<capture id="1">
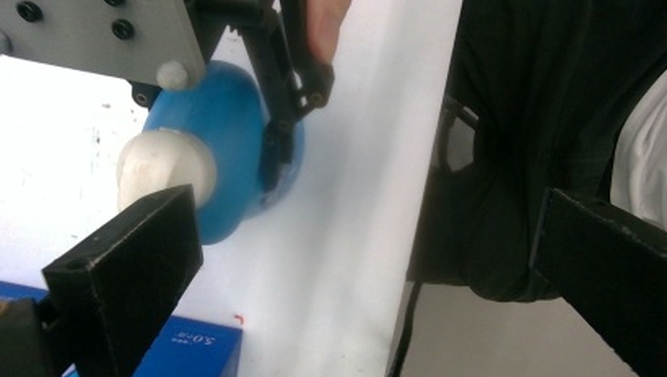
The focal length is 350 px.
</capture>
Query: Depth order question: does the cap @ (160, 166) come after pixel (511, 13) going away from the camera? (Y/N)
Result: N.
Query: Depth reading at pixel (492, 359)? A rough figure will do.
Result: About 104 cm.
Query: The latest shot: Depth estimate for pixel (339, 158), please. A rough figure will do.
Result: About 31 cm.
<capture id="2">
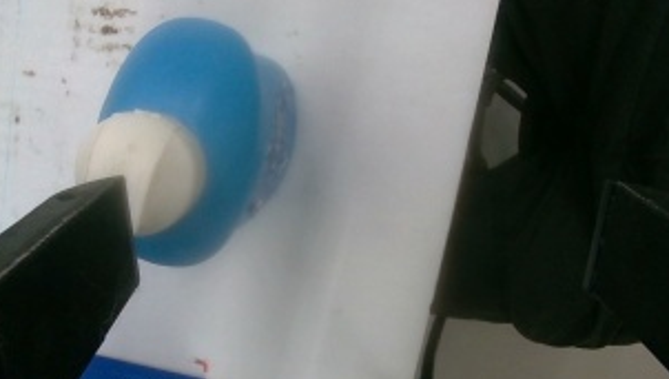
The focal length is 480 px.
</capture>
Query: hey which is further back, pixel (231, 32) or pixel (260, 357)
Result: Pixel (260, 357).
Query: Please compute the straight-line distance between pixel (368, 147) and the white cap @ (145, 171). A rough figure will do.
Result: About 21 cm.
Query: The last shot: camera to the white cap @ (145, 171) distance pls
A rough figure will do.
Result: About 12 cm.
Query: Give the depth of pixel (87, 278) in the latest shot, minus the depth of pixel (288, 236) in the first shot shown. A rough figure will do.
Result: -24 cm.
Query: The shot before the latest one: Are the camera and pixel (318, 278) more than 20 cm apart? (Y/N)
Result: Y.
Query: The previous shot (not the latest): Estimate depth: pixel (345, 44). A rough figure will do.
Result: About 30 cm.
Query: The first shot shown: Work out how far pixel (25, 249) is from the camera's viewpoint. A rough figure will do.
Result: About 33 cm.
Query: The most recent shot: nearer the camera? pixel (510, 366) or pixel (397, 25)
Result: Pixel (397, 25).
